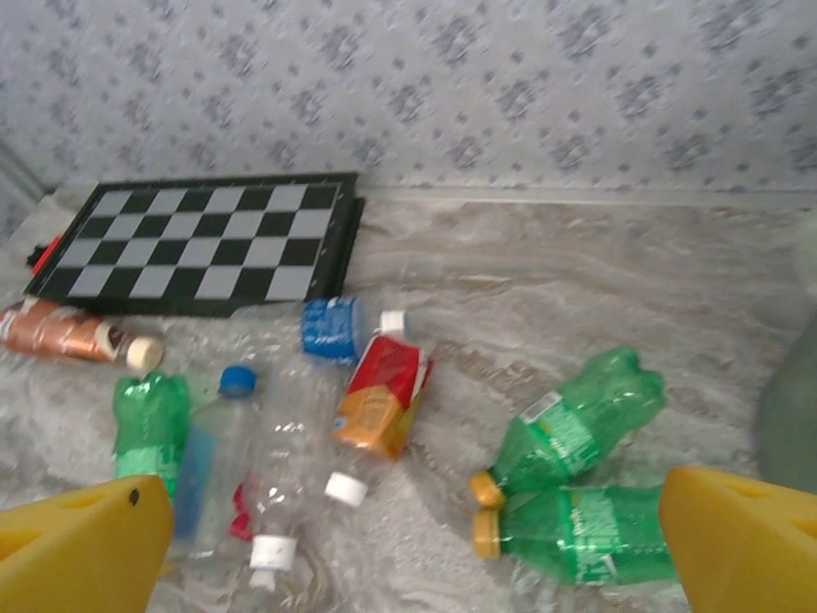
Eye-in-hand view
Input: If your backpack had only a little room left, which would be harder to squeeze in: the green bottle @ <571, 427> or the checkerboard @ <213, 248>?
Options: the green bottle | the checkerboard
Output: the checkerboard
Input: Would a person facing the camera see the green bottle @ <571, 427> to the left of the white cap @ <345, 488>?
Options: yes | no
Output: yes
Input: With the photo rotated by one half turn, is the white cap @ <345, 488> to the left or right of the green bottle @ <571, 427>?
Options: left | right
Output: right
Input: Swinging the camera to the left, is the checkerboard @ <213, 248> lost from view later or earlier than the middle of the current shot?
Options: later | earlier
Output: later
